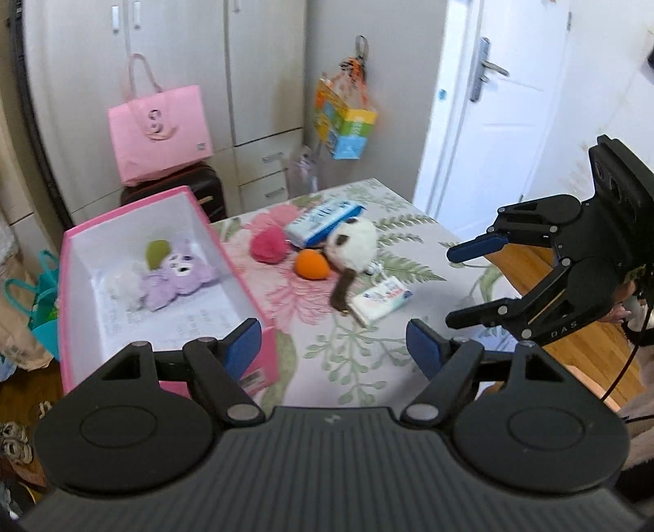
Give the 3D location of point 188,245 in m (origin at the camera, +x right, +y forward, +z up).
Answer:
(-0.221, 0.440, 0.011)

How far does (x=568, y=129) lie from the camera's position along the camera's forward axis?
3.609 ft

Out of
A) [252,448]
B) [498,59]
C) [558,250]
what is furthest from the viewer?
[498,59]

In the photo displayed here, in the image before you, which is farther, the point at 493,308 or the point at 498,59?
the point at 498,59

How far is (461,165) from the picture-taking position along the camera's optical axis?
0.978 m

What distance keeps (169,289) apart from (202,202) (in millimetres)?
621

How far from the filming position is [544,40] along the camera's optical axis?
78.0cm

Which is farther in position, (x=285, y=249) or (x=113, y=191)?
(x=113, y=191)

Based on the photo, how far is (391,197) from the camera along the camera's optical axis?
2.053 feet

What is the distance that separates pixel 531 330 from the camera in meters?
0.160

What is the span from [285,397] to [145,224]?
1.026ft

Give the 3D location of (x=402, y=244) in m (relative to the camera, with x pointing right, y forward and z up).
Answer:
(0.123, 0.509, 0.013)

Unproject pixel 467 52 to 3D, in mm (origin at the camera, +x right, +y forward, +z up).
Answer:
(396, 675, 574)

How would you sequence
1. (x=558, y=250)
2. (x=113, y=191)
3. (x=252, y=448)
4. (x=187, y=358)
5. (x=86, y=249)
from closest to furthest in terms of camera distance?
(x=252, y=448)
(x=187, y=358)
(x=558, y=250)
(x=86, y=249)
(x=113, y=191)

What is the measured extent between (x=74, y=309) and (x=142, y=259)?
169mm

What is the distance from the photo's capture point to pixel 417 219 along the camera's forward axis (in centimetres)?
57.1

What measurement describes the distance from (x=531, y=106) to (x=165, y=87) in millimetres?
1442

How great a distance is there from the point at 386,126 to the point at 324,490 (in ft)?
3.300

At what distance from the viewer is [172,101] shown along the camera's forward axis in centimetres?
78.2

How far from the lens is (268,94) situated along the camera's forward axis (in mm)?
1091

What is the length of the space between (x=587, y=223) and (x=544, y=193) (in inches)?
61.96

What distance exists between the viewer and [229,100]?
3.278ft

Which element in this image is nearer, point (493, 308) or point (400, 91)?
point (493, 308)
